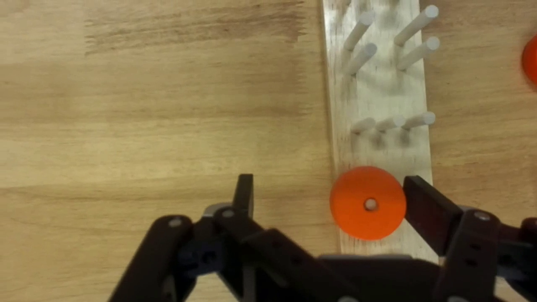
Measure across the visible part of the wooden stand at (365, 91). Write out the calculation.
Actual size: about 5.4 cm
Edge pixels: (329, 94), (425, 88)
Size in the image = sqrt((425 - 329)^2 + (94 - 88)^2) = 96 px
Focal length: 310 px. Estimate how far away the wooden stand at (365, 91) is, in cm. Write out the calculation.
Distance = focal length * actual size / size in the image = 310 * 5.4 / 96 = 17.4 cm
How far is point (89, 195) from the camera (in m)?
0.19
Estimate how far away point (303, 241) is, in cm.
18.7
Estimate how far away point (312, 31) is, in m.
0.19
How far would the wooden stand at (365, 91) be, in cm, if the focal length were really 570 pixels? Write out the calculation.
Distance = focal length * actual size / size in the image = 570 * 5.4 / 96 = 32.1 cm
